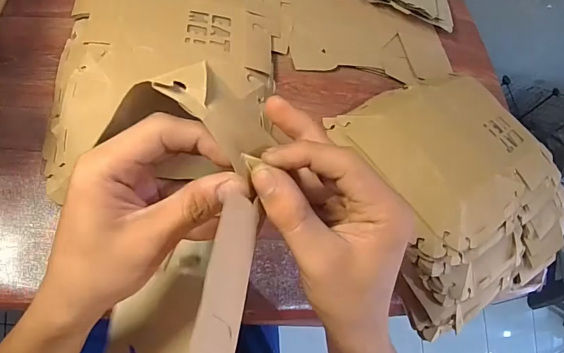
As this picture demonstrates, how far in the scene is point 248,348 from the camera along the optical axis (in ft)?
1.780

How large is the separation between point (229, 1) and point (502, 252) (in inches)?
17.05

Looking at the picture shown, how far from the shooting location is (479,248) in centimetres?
40.1

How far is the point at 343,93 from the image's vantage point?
516 mm

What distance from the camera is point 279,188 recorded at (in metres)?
0.211

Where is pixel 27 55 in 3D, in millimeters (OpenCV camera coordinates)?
(-281, -139, 403)

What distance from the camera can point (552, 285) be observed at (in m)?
1.397

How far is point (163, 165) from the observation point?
23.0 cm

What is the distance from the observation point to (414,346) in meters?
1.209

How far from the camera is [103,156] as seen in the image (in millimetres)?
190

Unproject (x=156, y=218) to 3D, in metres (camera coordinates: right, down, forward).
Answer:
(-0.060, 0.020, 0.198)

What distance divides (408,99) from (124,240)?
0.383 m

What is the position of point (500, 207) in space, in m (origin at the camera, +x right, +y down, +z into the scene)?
(0.235, 0.033, 0.414)

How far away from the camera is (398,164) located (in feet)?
1.355

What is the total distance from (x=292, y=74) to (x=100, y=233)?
362 mm
